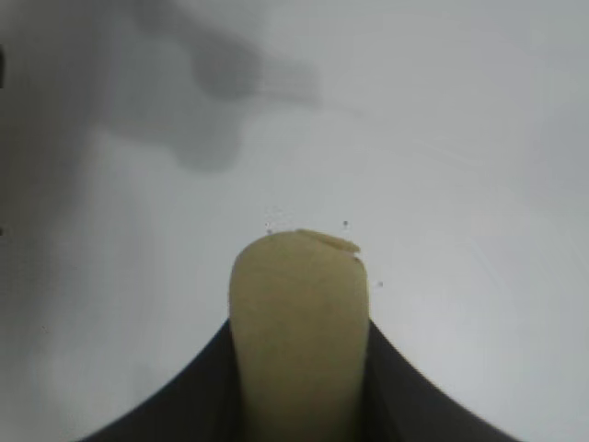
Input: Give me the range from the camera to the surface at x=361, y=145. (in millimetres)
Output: about 291 millimetres
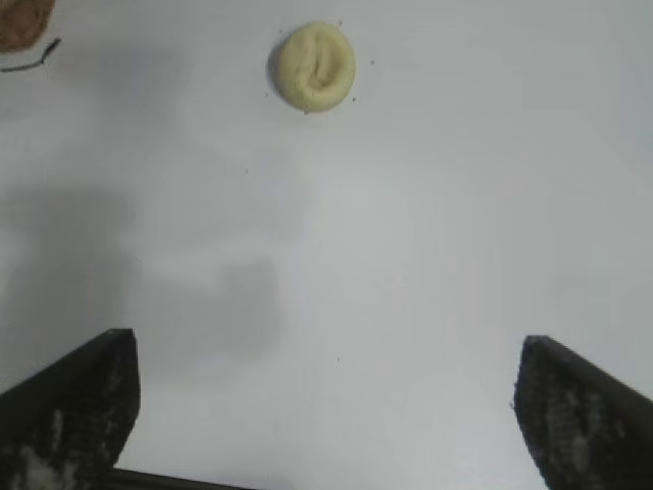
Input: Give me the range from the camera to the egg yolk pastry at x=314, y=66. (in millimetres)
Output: about 379 millimetres
